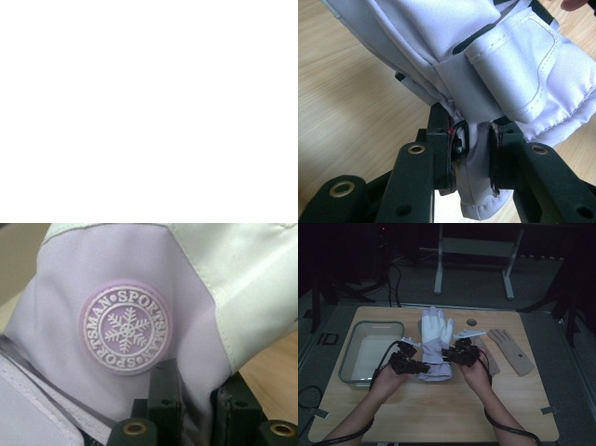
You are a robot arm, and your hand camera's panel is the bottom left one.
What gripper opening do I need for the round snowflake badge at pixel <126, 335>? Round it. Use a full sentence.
The estimated width of the round snowflake badge at pixel <126, 335> is 0.03 m.
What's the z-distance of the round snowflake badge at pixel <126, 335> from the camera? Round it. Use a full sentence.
In this image, the depth of the round snowflake badge at pixel <126, 335> is roughly 0.09 m.
